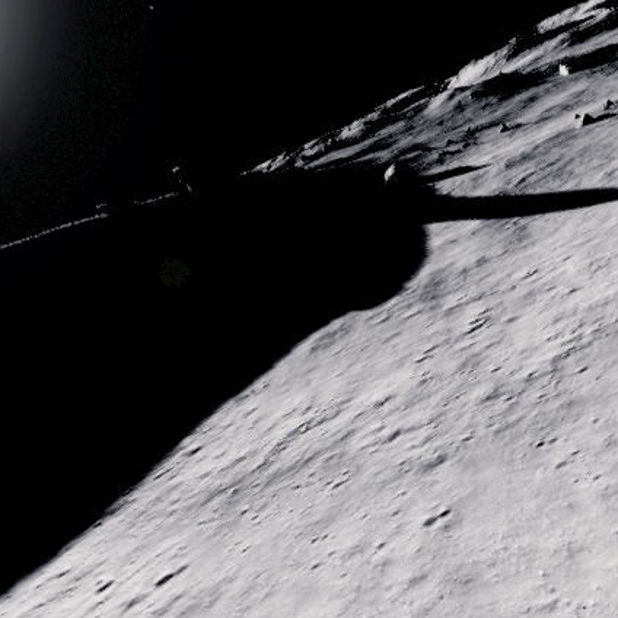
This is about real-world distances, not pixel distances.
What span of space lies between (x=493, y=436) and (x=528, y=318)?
376 inches

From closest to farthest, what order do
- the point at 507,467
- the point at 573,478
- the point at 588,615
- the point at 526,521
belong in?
the point at 588,615
the point at 526,521
the point at 573,478
the point at 507,467

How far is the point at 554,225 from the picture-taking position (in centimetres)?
3477

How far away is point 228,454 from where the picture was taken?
74.4 feet

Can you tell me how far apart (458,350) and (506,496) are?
1059cm

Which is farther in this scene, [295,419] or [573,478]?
[295,419]

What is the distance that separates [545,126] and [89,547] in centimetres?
7976

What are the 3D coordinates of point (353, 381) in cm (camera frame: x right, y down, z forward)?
(216, 381, 2396)

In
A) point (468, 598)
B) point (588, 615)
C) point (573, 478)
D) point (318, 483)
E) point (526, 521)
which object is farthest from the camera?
point (318, 483)

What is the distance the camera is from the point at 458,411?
1718 centimetres

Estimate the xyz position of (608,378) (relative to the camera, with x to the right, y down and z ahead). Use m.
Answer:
(9.26, 2.29, 15.61)

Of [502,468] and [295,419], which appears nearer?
[502,468]

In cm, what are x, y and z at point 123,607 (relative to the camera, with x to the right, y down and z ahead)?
(-649, 1046, 1487)

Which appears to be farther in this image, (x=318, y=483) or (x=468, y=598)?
(x=318, y=483)

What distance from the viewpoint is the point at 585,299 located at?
22207mm

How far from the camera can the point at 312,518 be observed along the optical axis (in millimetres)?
14779

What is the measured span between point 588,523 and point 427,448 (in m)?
5.65

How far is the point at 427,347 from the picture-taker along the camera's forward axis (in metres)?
24.1

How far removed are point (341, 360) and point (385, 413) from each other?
8.04 metres

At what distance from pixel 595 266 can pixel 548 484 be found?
16971mm

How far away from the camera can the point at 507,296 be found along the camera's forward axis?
87.1 feet

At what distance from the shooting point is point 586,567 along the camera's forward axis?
955 cm

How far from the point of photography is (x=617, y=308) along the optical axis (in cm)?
2008
